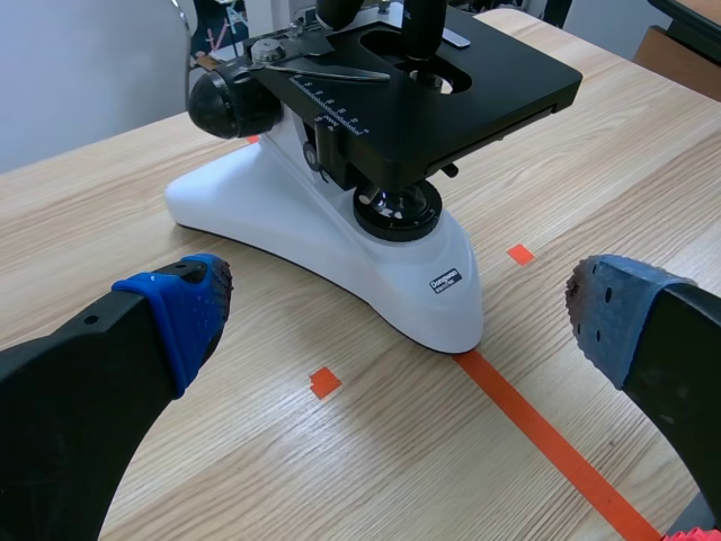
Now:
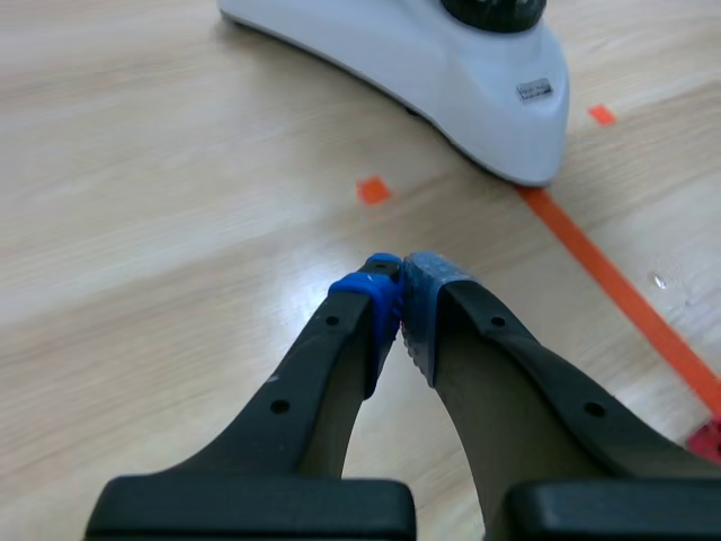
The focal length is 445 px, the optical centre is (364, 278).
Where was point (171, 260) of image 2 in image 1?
[157, 491]
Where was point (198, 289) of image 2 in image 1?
[183, 516]
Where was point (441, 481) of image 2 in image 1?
out of view
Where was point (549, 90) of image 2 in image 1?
[458, 279]
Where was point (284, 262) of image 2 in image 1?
[254, 473]
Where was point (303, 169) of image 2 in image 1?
[262, 371]
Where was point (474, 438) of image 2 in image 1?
on the gripper
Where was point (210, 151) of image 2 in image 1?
hidden
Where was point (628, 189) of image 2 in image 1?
[549, 330]
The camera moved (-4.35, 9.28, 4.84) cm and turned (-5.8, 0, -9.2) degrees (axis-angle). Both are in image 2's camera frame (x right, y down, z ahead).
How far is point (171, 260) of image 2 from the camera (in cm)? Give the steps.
Same point in image 1: (157, 491)
Lens distortion: small
With the camera's turn undone = (157, 491) rotated by (5.8, 0, 9.2) degrees = (138, 404)
Disparity in y = 404 − 260 = 144 px
Pixels from centre = 404 − 278 = 126 px
Depth = (focal length × move down − pixels from centre × move ahead) ÷ disparity = (445 × 9.28 − 126 × 4.84) ÷ 144 = (4129.6 − 609.84) ÷ 144 = 3519.76 ÷ 144 = 24.4 cm
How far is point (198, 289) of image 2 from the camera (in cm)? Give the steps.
Same point in image 1: (183, 516)
Lens distortion: small
With the camera's turn undone = (183, 516) rotated by (5.8, 0, 9.2) degrees = (160, 431)
Disparity in y = 431 − 289 = 142 px
Pixels from centre = 431 − 278 = 153 px
Depth = (focal length × move down − pixels from centre × move ahead) ÷ disparity = (445 × 9.28 − 153 × 4.84) ÷ 142 = (4129.6 − 740.52) ÷ 142 = 3389.08 ÷ 142 = 23.9 cm
